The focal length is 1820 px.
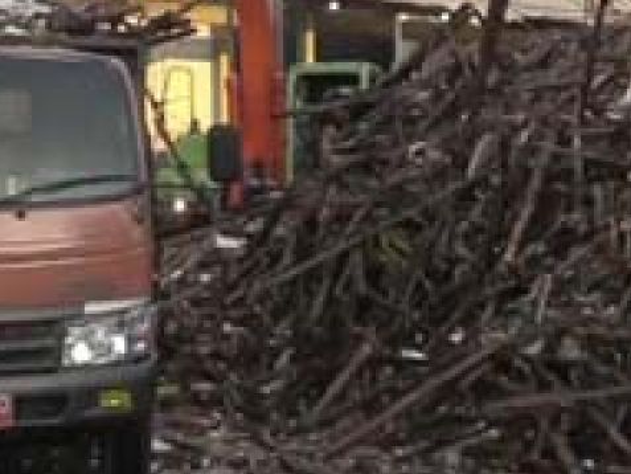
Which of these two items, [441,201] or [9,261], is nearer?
[9,261]

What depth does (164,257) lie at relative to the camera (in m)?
14.4

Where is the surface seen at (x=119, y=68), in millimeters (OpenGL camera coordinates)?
(-966, 831, -8946)

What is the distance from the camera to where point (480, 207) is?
1067 cm

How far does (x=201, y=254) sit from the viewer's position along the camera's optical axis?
44.8 ft

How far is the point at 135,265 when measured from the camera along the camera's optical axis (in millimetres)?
8401

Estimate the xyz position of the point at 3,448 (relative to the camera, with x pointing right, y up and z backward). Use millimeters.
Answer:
(-1471, -993, -8621)

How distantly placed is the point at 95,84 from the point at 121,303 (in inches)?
45.4

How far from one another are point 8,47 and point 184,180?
6.12 metres

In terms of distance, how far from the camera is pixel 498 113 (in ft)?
36.2

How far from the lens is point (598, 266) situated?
32.0 feet

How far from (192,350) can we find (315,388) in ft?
4.70

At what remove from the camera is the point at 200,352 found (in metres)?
12.0

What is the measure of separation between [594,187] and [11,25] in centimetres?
360

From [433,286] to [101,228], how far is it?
303 cm

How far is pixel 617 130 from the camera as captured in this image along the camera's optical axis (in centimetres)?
1028

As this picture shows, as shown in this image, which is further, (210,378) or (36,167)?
(210,378)

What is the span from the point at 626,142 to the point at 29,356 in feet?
12.5

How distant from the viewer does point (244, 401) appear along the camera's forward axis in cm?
1104

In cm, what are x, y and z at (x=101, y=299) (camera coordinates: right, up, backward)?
(-97, -28, -825)

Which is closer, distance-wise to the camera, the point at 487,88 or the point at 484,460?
the point at 484,460
